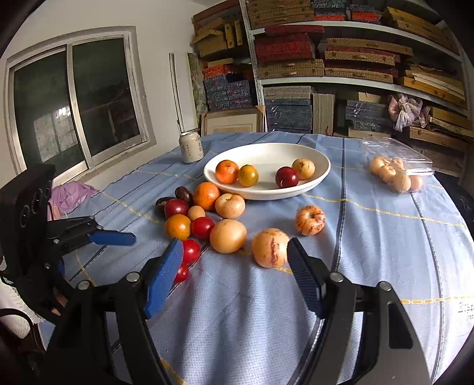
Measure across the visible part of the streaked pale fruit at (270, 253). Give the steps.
Actual size ≈ 4.4 cm
Opposite edges: (270, 227), (270, 268)
Size in the image = 268 − 227 = 41 px
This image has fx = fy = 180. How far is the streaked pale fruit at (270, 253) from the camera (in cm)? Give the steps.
Distance = focal length × actual size / size in the image = 180 × 4.4 / 41 = 19.3 cm
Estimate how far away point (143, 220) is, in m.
0.301
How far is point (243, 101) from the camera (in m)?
1.510
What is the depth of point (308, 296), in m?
0.069
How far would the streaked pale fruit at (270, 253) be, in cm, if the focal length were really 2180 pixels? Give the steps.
Distance = focal length × actual size / size in the image = 2180 × 4.4 / 41 = 234.0 cm
